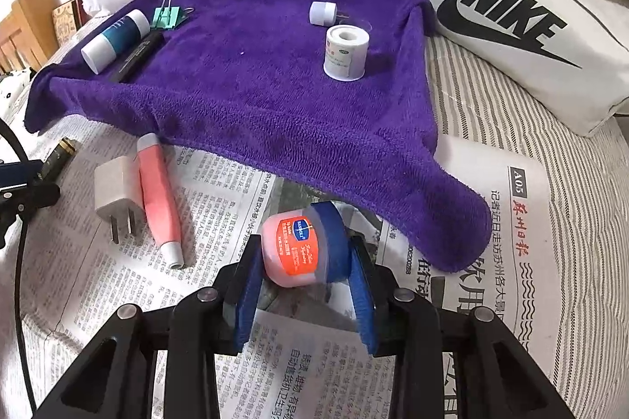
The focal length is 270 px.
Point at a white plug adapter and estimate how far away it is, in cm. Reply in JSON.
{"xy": [116, 179], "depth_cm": 11.9}
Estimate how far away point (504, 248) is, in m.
0.116
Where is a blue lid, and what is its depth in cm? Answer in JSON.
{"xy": [338, 243], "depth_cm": 10.6}
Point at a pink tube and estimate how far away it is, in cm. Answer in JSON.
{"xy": [158, 199], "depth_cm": 12.6}
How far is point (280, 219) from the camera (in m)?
0.117
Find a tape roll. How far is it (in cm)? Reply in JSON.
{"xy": [348, 43], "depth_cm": 15.8}
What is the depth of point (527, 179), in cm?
13.3
